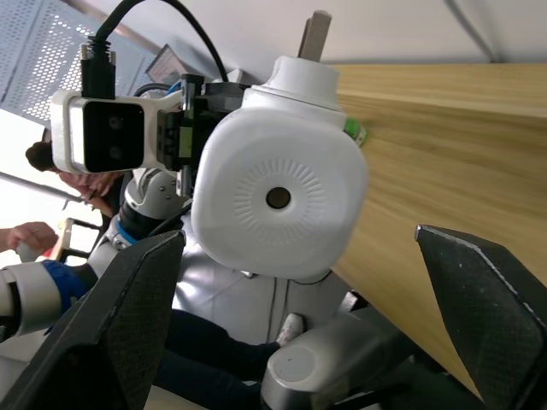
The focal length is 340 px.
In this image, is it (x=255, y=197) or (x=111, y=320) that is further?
(x=255, y=197)

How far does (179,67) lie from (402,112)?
2.578 feet

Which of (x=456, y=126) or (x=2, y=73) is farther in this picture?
(x=2, y=73)

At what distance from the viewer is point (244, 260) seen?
111mm

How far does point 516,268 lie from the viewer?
0.07 meters

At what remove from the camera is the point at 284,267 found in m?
0.11

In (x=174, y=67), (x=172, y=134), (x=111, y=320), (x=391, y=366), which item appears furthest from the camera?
(x=174, y=67)

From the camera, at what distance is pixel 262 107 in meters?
0.10

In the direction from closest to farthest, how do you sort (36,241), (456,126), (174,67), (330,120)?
(330,120)
(456,126)
(36,241)
(174,67)

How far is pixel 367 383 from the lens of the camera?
1.478 feet

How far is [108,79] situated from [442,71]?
0.36 m

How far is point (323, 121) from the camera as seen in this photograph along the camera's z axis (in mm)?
101

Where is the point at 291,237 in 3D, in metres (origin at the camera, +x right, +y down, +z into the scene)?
(0.006, 0.011, 0.110)

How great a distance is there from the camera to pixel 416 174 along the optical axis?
1.241 ft

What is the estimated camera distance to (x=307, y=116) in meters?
0.10

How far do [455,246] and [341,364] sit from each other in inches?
15.65

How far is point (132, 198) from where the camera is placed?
0.31 metres

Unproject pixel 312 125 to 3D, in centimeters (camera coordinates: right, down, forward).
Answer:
(1.1, -2.3, 9.8)

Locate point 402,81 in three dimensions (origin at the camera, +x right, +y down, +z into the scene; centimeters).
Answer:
(16.8, -16.0, 43.2)

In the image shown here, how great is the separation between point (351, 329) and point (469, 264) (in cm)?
42.7

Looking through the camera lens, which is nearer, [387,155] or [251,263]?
[251,263]

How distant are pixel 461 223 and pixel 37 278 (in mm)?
400
